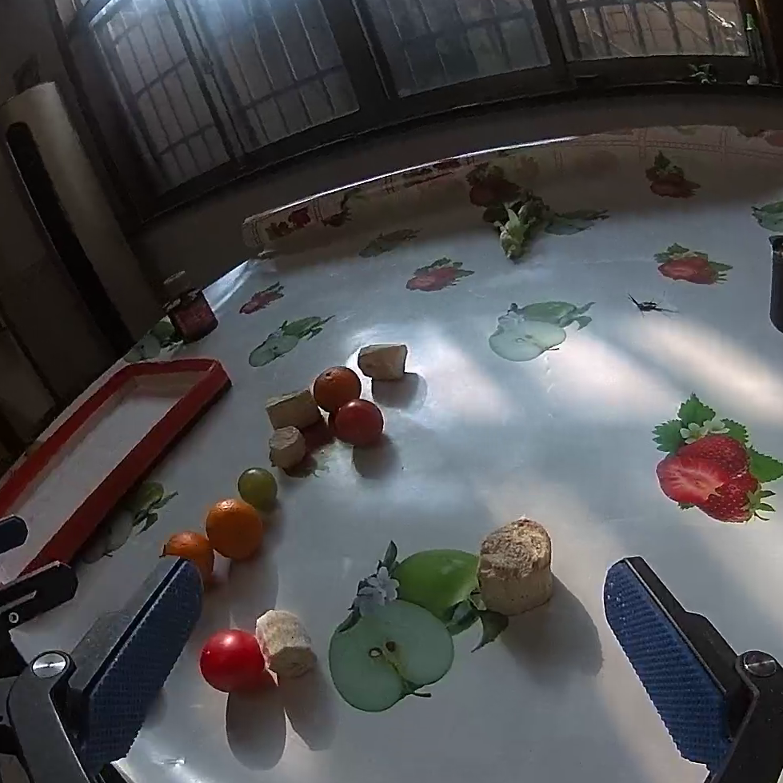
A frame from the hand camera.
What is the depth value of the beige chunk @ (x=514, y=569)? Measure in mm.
It's about 196 mm away.
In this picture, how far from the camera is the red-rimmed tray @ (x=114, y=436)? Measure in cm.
Its depth is about 47.6 cm.
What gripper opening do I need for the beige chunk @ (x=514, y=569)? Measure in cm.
It's about 3.0 cm across.
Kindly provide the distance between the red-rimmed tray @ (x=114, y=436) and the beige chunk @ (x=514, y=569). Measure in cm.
About 45.9 cm apart.
